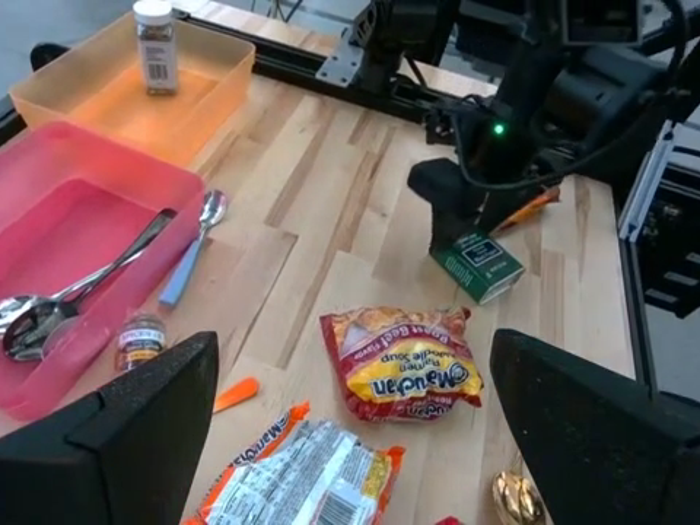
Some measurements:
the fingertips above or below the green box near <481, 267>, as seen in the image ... below
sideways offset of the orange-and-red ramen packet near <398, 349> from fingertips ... 6.0 cm to the right
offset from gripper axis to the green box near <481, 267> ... 15.9 cm to the right; 10.8 cm down
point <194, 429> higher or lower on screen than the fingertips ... lower
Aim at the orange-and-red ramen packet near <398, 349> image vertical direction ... down
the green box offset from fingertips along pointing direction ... 35.2 cm
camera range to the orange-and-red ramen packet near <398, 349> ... 39.3 cm
